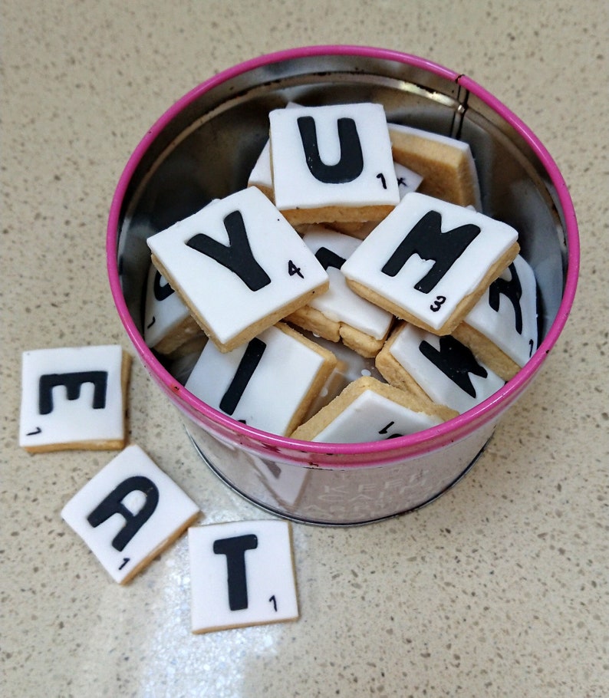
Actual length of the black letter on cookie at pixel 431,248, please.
The true length of the black letter on cookie at pixel 431,248, not its pixel size, is 4.0 cm.

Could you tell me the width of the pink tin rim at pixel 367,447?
The width across the pink tin rim at pixel 367,447 works out to 16.4 cm.

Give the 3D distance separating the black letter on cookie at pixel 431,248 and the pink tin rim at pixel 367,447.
From the black letter on cookie at pixel 431,248 to the pink tin rim at pixel 367,447 it is 8.9 cm.

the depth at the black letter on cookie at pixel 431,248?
The black letter on cookie at pixel 431,248 has a depth from the camera of 43.0 cm.

